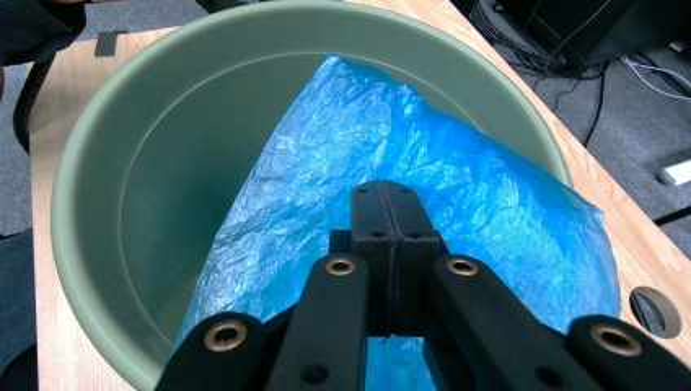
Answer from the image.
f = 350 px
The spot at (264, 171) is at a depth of 0.15 m.
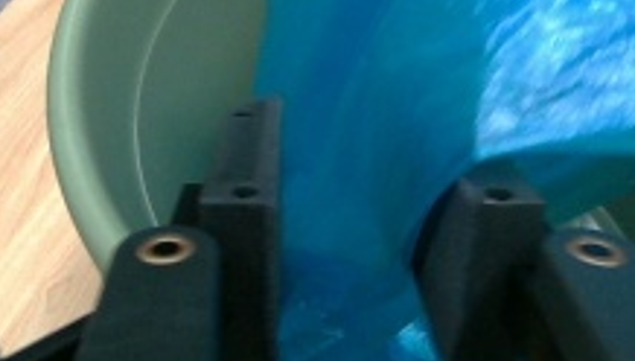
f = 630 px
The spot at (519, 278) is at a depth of 0.08 m.
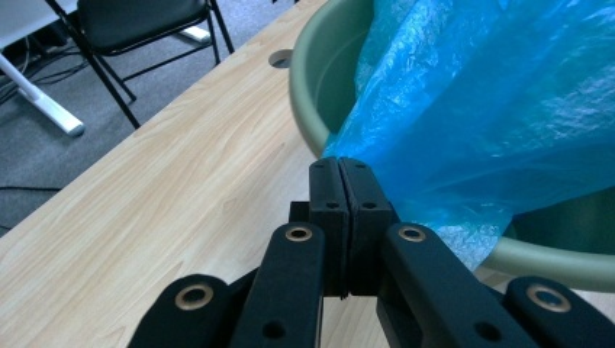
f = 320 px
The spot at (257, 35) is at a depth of 0.54 m.
